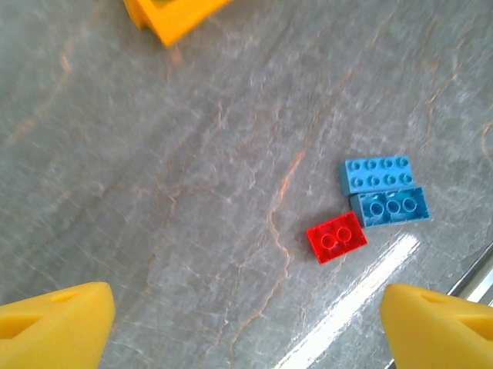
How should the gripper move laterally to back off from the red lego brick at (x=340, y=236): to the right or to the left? left
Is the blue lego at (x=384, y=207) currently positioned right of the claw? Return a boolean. true
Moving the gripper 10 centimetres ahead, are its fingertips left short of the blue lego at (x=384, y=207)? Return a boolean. true
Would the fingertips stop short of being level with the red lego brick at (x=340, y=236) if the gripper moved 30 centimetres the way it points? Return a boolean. false
